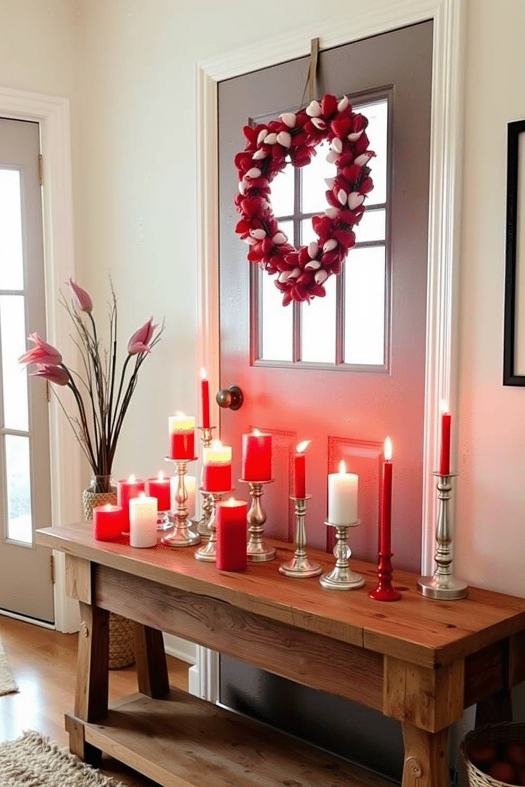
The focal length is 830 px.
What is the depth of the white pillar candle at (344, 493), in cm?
197.3
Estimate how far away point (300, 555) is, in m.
2.109
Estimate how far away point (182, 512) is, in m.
2.422
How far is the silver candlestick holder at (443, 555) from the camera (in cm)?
191.1
